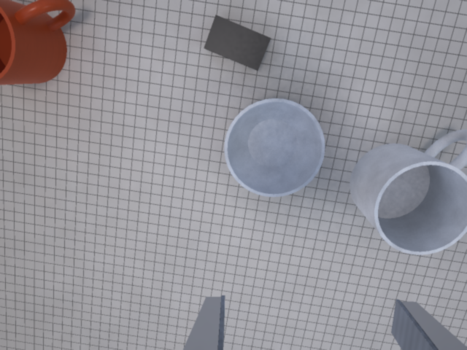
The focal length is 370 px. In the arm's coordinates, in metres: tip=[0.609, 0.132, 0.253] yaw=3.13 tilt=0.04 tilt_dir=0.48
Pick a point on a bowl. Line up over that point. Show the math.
Bowl: pixel (274, 147)
Going straight down, the gripper lands at: (267, 143)
Error right in the image ~ 0.008 m
Error up in the image ~ -0.004 m
Image right, in the arm's axes = (cos(yaw), sin(yaw)) = (cos(3.13), sin(3.13)) = (-1.000, 0.012)
Image up, in the arm's axes = (-sin(yaw), cos(yaw)) = (-0.012, -1.000)
Move = error right * image right + error up * image up = 0.008 * (-1.000, 0.012) + (-0.004) * (-0.012, -1.000) = (-0.008, 0.004) m
Target = tip + move = (0.609, 0.132) + (-0.008, 0.004) = (0.601, 0.136) m
Distance to move = sqrt((-0.008)**2 + 0.004**2) = 0.009 m
Lined up to begin with (within 0.02 m)? 0.009 < 0.02, so yes
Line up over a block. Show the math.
Block: pixel (236, 42)
Going straight down, the gripper lands at: (267, 143)
Error right in the image ~ -0.034 m
Error up in the image ~ 0.098 m
Image right, in the arm's axes = (cos(yaw), sin(yaw)) = (cos(3.13), sin(3.13)) = (-1.000, 0.012)
Image up, in the arm's axes = (-sin(yaw), cos(yaw)) = (-0.012, -1.000)
Move = error right * image right + error up * image up = -0.034 * (-1.000, 0.012) + 0.098 * (-0.012, -1.000) = (0.033, -0.098) m
Target = tip + move = (0.609, 0.132) + (0.033, -0.098) = (0.642, 0.034) m
Distance to move = sqrt(0.033**2 + (-0.098)**2) = 0.103 m
Lined up to begin with (within 0.02 m)? 0.103 >= 0.02, so no
